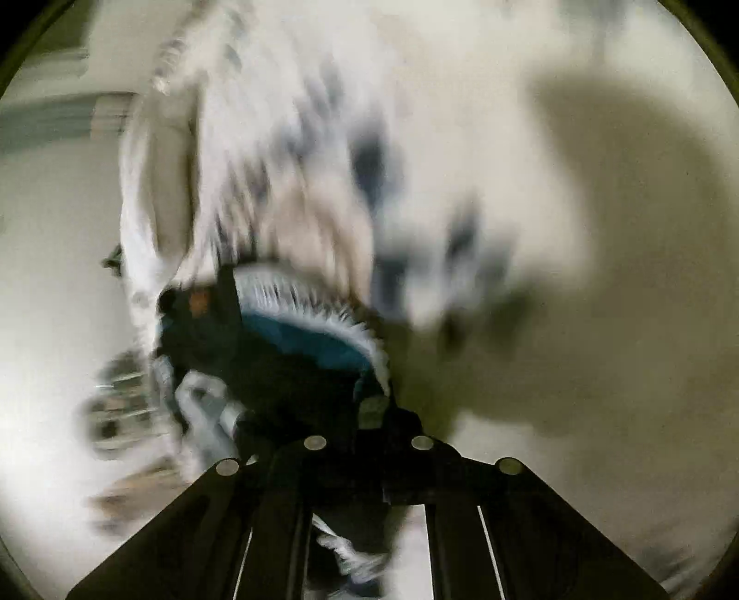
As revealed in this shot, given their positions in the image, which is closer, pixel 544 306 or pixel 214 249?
pixel 544 306

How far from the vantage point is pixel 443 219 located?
0.343 ft

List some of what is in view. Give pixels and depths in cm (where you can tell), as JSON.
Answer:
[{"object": "striped garment", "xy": [300, 341], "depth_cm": 15.7}, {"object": "quilt", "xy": [323, 161]}]

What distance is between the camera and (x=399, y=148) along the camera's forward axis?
109 millimetres

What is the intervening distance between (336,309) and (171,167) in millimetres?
253

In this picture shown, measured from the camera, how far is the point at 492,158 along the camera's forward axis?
0.087m

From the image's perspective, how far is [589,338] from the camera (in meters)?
0.077

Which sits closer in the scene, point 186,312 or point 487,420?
point 487,420

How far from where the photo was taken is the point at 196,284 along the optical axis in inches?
9.82

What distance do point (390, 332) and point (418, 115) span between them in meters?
0.098

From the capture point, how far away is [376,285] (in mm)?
128

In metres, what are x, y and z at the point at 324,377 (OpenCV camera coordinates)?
(-0.024, 0.036, 0.146)

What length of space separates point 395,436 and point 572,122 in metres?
0.130

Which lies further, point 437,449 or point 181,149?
point 181,149

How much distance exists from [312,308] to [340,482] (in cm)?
9.6

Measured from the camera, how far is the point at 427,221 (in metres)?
0.108

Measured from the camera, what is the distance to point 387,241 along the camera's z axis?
12.1cm

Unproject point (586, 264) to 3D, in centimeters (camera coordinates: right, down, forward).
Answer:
(7.3, -1.6, 7.4)
